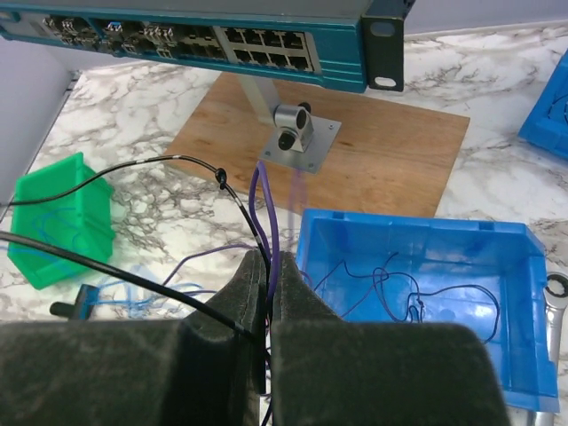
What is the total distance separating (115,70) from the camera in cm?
76.6

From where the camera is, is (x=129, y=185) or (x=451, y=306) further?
(x=129, y=185)

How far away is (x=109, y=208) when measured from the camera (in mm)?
587

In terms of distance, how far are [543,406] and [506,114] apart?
38.6 centimetres

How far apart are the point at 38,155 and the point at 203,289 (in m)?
0.495

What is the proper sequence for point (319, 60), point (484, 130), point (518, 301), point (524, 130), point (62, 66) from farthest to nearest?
1. point (62, 66)
2. point (484, 130)
3. point (524, 130)
4. point (518, 301)
5. point (319, 60)

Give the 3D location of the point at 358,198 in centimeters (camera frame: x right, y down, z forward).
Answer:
(9.8, -2.3, 47.5)

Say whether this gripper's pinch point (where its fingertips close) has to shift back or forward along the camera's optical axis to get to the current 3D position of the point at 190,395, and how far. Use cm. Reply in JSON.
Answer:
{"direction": "back", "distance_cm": 10.7}

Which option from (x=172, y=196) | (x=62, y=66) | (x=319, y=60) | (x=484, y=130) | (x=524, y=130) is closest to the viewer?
(x=319, y=60)

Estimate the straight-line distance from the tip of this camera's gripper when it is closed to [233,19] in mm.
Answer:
141

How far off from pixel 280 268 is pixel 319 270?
0.275 m

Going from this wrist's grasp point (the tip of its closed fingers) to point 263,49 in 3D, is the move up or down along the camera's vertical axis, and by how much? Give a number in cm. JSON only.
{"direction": "up", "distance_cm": 11.8}

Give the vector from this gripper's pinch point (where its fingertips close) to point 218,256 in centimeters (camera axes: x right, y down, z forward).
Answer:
(-9.1, 4.0, 35.0)

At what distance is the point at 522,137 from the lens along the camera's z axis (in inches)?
17.53

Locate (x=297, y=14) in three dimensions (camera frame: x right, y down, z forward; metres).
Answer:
(0.006, -0.103, 0.178)

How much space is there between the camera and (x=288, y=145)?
0.494 metres

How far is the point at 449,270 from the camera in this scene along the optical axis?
16.12 inches

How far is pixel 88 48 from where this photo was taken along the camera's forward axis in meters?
0.305

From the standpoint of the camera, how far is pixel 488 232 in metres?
0.324

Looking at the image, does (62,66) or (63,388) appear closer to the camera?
(63,388)

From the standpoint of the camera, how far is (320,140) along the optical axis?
52.8 centimetres

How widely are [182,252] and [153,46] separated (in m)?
0.318

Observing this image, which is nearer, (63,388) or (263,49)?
(63,388)

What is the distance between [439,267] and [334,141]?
23.4cm

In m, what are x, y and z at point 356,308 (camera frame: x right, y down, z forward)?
(0.084, 0.112, 0.417)

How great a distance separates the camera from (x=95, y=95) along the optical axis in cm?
74.3

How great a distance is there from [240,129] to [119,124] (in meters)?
0.272
